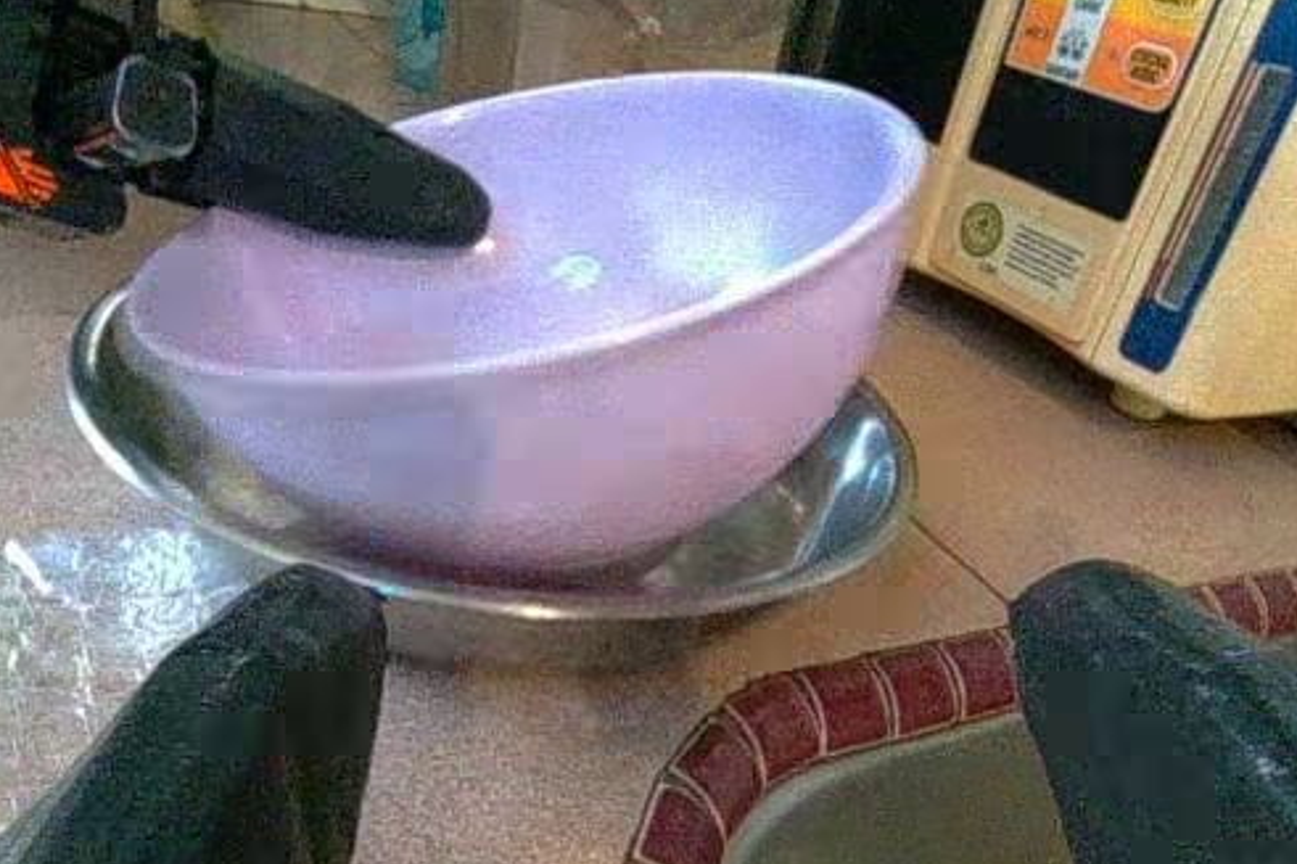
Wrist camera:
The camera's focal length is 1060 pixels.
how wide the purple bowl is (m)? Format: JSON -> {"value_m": 0.12}
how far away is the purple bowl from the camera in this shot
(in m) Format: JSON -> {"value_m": 0.14}
